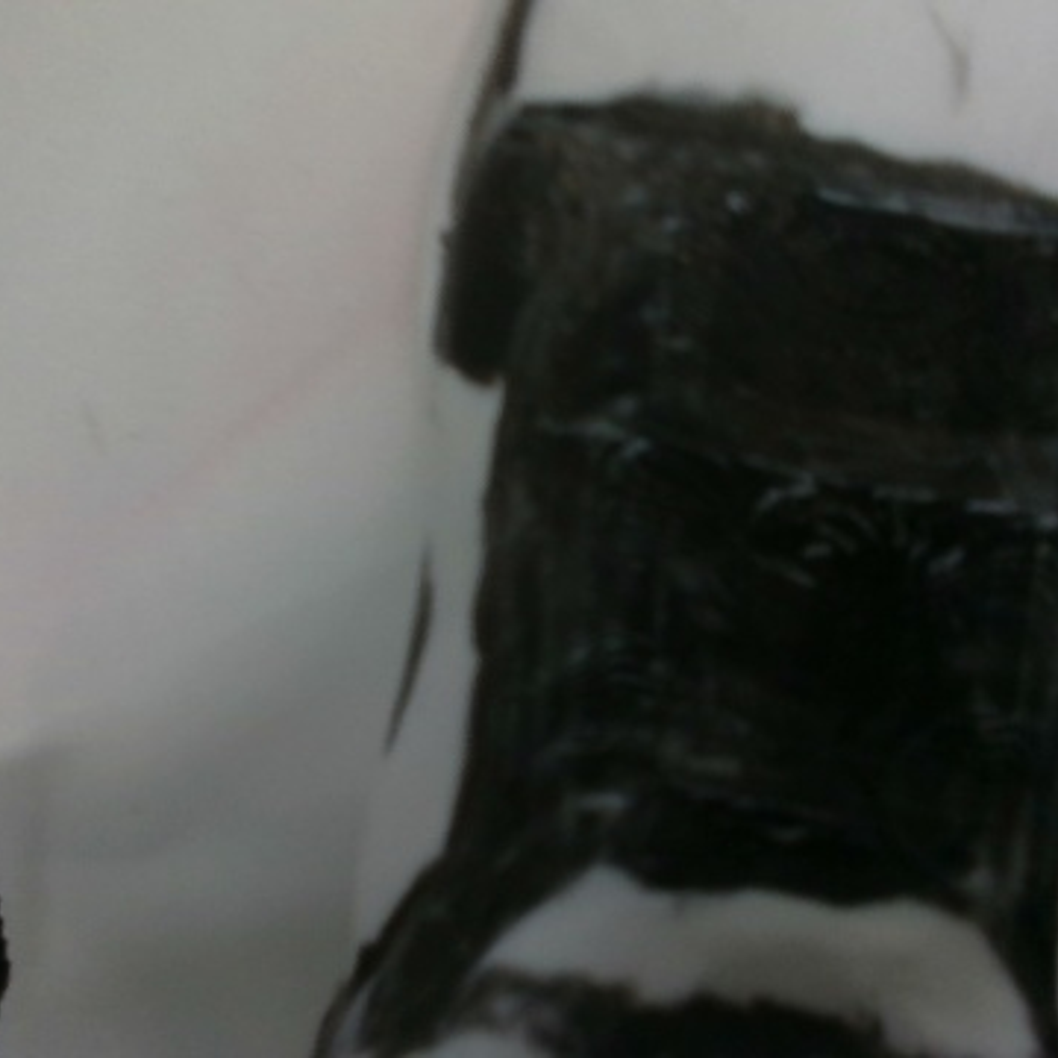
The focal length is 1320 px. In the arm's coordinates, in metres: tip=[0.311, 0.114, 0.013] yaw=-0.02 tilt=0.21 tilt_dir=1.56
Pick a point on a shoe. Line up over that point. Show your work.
Shoe: at (792, 559)
Going straight down, the gripper lands at: (559, 894)
Gap right in the picture ≈ 0.014 m
Gap up in the picture ≈ 0.034 m
Picture right, in the arm's axes = (cos(yaw), sin(yaw)) = (cos(-0.02), sin(-0.02)) = (1.000, -0.020)
Picture up, in the arm's axes = (-sin(yaw), cos(yaw)) = (0.020, 1.000)
Move = gap right × picture right + gap up × picture up = 0.014 × (1.000, -0.020) + 0.034 × (0.020, 1.000) = (0.015, 0.034) m
Target = tip + move = (0.311, 0.114) + (0.015, 0.034) = (0.326, 0.148) m
Length of the move = √(0.015² + 0.034²) = 0.037 m
Lined up to begin with (within 0.02 m)? 0.037 ≥ 0.02, so no
